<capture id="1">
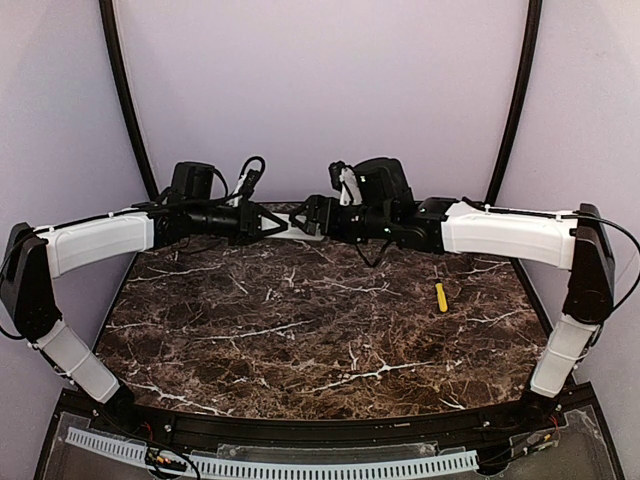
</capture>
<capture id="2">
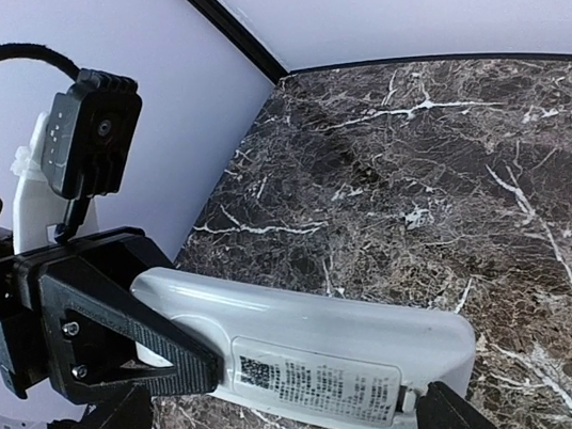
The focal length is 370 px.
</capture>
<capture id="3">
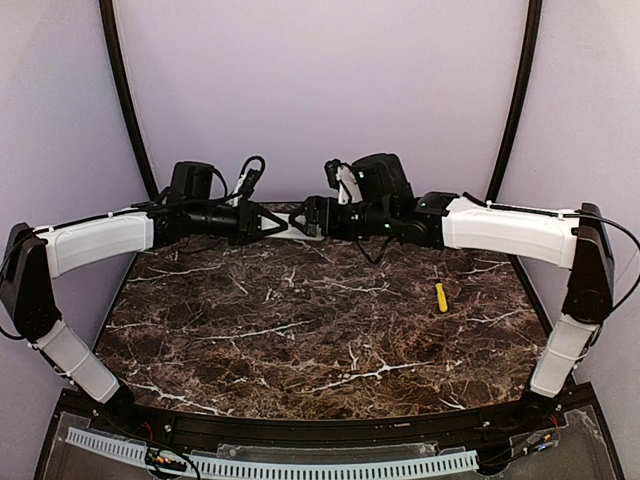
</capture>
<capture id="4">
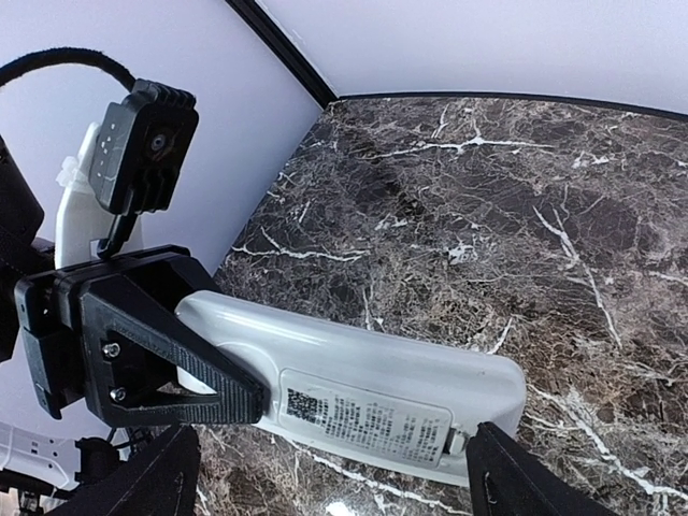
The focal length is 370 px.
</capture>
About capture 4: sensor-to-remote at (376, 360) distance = 11 centimetres.
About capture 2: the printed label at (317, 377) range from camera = 11 centimetres.
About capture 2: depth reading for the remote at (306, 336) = 11 centimetres.
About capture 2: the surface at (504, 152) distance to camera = 33 centimetres.
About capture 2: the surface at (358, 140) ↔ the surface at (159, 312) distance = 41 centimetres.
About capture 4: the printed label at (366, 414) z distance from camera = 11 centimetres.
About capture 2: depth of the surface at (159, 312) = 13 centimetres.
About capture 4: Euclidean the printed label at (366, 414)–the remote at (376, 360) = 2 centimetres.
